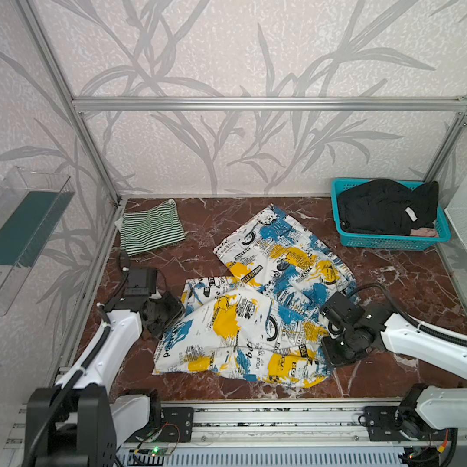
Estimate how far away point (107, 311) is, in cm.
59.3
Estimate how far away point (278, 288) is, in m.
0.98
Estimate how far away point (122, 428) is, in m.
0.53
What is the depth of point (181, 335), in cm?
85.1
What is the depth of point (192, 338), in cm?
85.9
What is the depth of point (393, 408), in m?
0.77
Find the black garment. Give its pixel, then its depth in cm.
(370, 206), 107.9 cm
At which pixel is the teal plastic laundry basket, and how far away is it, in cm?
(417, 240), 102.7 cm
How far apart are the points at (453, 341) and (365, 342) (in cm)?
15.8
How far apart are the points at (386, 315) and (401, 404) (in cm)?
22.8
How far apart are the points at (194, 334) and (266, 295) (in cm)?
23.8
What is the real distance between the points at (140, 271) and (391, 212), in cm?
80.0
